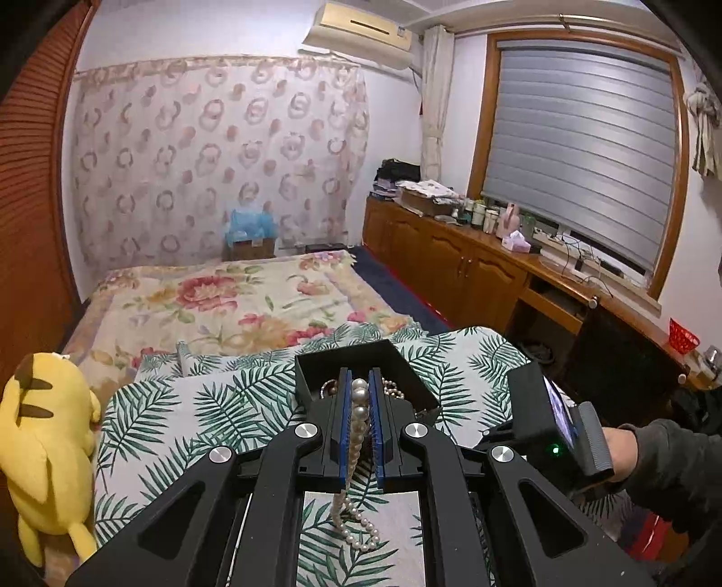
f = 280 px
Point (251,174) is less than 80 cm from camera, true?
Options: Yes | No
No
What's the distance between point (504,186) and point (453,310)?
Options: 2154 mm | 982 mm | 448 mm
982 mm
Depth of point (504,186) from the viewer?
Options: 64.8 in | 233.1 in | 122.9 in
64.8 in
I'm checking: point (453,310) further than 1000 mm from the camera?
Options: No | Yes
Yes
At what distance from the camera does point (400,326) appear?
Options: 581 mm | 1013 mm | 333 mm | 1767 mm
1013 mm
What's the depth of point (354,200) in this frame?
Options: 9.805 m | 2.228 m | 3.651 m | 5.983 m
2.228 m
